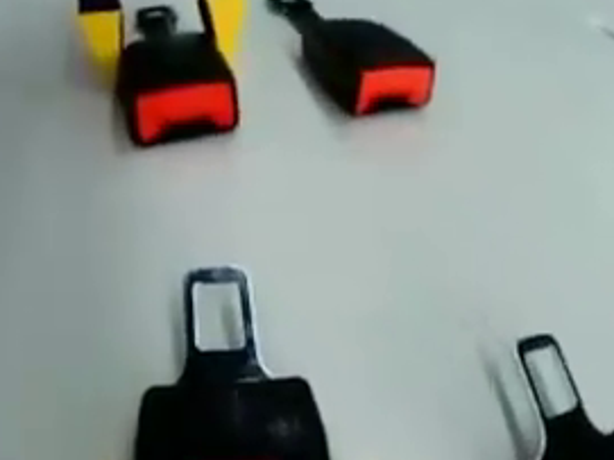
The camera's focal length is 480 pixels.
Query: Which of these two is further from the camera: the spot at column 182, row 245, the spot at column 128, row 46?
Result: The spot at column 128, row 46.
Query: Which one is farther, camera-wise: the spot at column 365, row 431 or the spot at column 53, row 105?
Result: The spot at column 53, row 105.
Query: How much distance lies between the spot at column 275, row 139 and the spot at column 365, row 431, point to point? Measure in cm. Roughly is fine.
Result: 13 centimeters.
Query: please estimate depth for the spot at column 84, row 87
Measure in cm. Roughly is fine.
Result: 24 centimeters.
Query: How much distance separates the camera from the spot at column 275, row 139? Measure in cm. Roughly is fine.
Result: 22 centimeters.
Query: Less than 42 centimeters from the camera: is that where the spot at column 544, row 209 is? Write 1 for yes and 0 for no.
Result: 1
